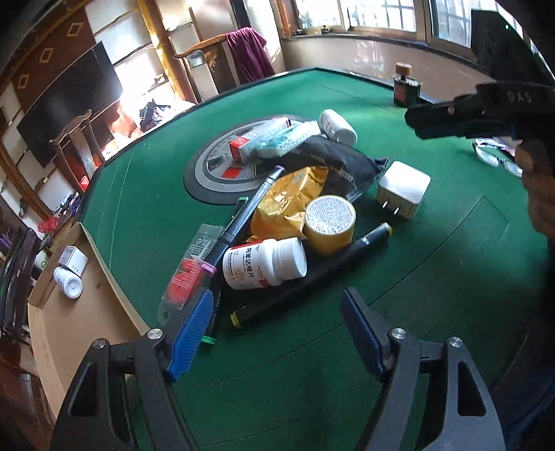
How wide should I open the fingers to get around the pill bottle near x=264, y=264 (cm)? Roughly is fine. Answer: 3 cm
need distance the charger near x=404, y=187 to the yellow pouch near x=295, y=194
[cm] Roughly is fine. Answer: 11 cm
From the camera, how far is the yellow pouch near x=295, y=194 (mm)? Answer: 166 mm
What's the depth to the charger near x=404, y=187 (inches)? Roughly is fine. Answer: 7 in
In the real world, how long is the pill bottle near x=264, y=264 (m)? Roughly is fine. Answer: 0.06 m
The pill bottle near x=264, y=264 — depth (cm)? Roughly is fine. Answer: 14 cm
